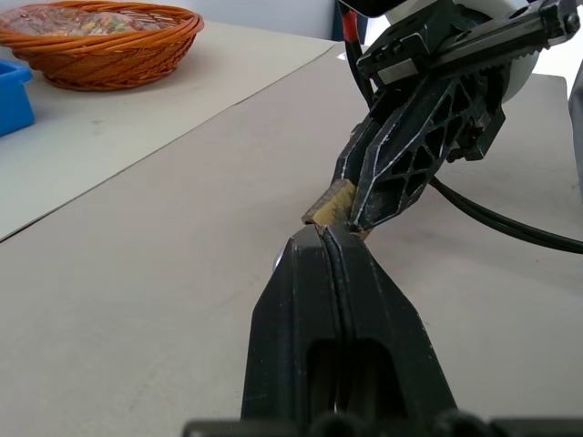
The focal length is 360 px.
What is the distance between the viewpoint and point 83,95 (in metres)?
0.447

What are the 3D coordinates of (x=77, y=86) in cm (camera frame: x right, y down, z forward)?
(-26.9, -17.0, 44.8)

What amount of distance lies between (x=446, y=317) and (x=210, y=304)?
138 mm

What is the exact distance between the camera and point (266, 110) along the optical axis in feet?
1.382

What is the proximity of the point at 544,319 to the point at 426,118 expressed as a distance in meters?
0.163

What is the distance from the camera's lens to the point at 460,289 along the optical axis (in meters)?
0.222

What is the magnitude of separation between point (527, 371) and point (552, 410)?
1.8 centimetres

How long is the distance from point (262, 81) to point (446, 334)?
16.20 inches

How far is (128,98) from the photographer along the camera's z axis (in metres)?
0.439

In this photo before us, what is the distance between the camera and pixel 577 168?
13.06 inches

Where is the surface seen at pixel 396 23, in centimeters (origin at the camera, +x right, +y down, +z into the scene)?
(4.3, -8.1, 14.5)

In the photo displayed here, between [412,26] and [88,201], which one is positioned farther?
[88,201]

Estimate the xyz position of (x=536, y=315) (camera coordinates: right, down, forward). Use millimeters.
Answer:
(145, 55, 208)

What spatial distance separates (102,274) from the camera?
0.228m

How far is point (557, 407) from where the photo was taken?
6.75 inches

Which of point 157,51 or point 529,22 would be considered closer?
point 529,22

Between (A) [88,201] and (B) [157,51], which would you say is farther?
(B) [157,51]

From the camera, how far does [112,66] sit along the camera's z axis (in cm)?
42.4

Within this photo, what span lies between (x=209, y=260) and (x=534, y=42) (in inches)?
7.92

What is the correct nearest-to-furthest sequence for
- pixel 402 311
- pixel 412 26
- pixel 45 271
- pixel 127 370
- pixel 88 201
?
pixel 402 311 → pixel 412 26 → pixel 127 370 → pixel 45 271 → pixel 88 201

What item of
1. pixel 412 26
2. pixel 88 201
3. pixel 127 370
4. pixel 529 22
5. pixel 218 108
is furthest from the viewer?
pixel 218 108

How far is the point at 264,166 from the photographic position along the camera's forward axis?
0.331m
